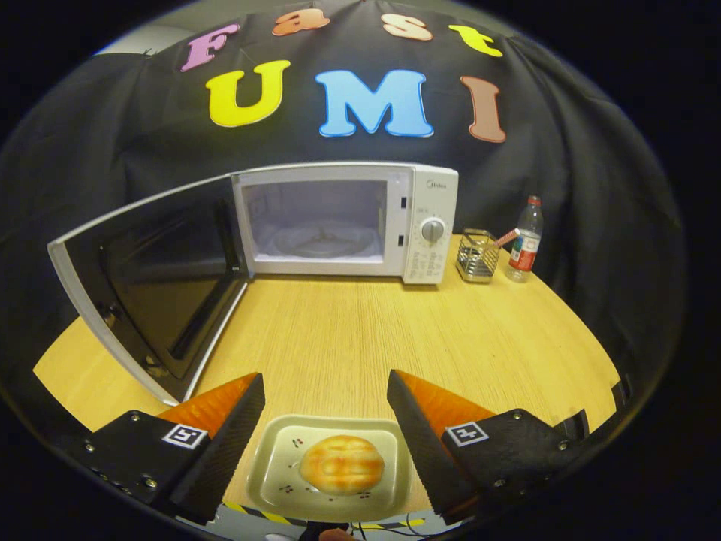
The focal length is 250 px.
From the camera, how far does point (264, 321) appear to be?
0.356 metres

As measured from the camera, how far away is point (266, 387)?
243 mm

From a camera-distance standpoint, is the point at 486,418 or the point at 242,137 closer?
the point at 486,418

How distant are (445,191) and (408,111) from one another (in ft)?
1.531

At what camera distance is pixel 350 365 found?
28.3 centimetres

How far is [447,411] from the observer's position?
0.288 feet

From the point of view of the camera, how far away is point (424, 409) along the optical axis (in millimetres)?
93

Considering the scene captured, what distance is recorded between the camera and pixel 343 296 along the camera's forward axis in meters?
0.420

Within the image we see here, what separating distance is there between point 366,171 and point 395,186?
0.168 ft

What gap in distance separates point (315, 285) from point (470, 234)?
38.0 cm

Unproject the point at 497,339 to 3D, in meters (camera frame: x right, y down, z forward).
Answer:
(0.212, 0.114, 0.319)

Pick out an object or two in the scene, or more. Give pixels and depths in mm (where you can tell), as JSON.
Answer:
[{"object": "light wooden table", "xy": [366, 330], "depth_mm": 343}, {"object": "glass turntable", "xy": [321, 244]}]

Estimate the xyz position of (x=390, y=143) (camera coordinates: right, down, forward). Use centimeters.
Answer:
(10.5, -44.3, 65.3)

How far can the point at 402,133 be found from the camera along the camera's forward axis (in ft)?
2.065

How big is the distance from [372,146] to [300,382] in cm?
72.4

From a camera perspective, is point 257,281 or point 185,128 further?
point 185,128

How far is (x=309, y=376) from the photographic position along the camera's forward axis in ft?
0.870

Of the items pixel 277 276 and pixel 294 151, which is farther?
pixel 294 151
